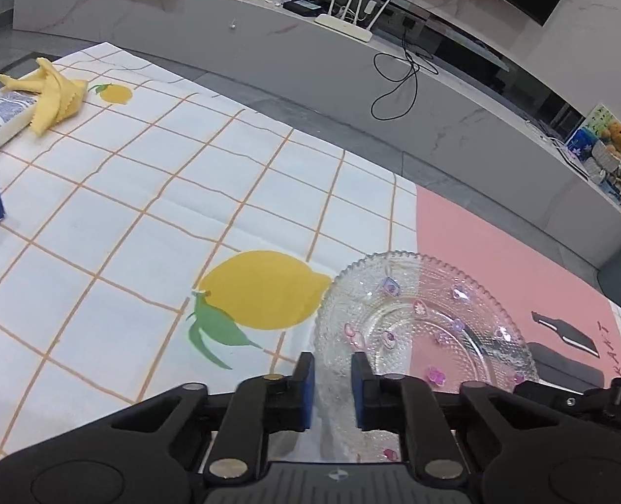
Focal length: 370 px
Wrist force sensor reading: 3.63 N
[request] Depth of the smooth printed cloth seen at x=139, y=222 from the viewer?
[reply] The camera is 19.5 cm from the smooth printed cloth seen at x=139, y=222.
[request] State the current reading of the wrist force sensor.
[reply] The wrist force sensor reads 3.63 N.
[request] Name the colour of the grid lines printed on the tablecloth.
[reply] The grid lines are orange-brown.
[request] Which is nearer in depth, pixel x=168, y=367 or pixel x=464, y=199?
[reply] That's pixel x=168, y=367.
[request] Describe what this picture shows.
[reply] A clear patterned plate sits on a tablecloth printed with a grid and lemons, with a black gripper in the foreground and a crumpled yellow item at the left.
